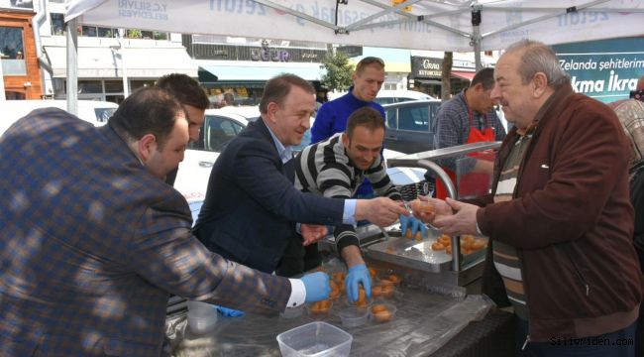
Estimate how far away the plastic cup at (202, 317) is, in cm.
182.5
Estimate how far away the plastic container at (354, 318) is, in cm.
188.8
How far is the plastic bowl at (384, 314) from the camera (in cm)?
191.0
